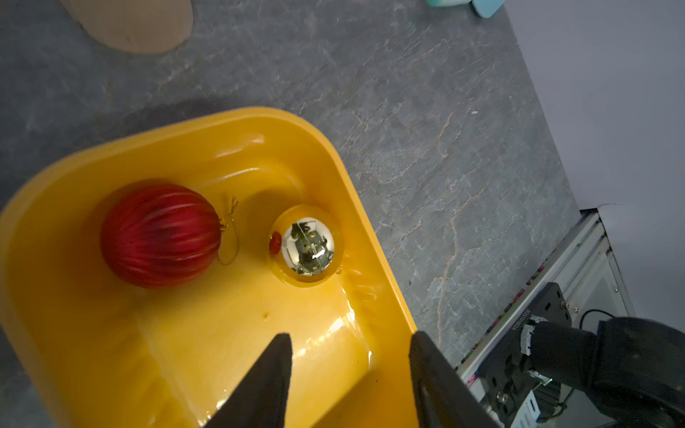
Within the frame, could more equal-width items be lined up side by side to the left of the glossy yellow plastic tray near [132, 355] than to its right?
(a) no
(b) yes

a

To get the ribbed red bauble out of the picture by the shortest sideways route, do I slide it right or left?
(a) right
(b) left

b

